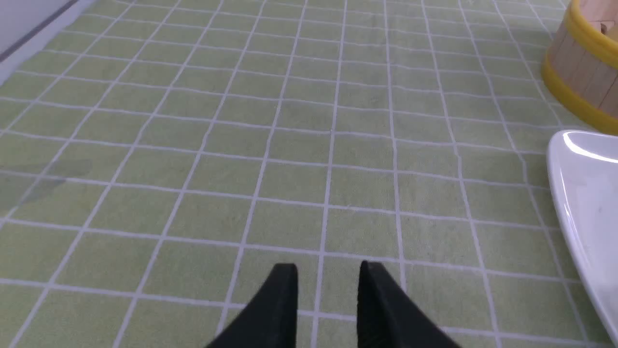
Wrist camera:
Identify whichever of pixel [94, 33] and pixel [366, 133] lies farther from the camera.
pixel [94, 33]
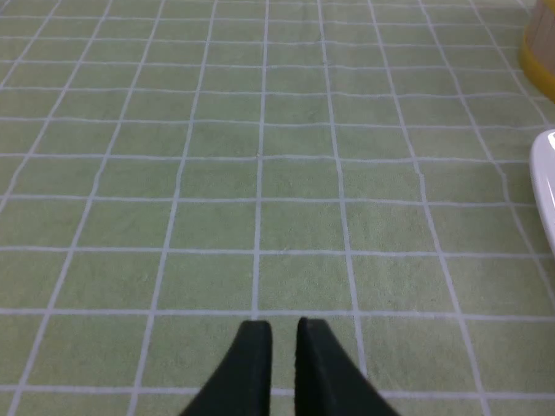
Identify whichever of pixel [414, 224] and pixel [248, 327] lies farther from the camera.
pixel [414, 224]
